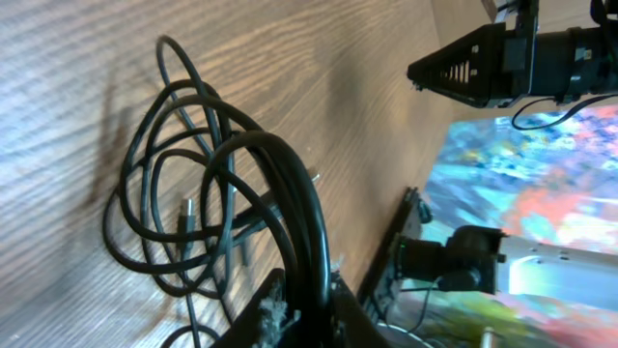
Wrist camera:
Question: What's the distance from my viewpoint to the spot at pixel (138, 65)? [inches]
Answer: About 8.8 inches.

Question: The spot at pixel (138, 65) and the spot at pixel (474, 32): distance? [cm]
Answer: About 28.1 centimetres.

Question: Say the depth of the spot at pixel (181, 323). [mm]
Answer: About 246 millimetres.

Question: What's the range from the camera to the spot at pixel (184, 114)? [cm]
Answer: About 25.0 centimetres.

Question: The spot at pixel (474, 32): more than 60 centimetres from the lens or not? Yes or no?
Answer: No.

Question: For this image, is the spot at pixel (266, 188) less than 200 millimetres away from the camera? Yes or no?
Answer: No.

